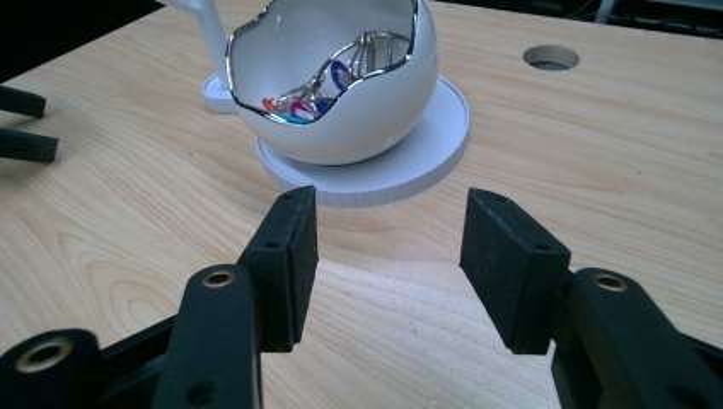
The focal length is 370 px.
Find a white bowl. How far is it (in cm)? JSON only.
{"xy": [285, 45], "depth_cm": 27.7}
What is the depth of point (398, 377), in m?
0.177
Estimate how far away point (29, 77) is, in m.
0.447
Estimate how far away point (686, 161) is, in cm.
24.8
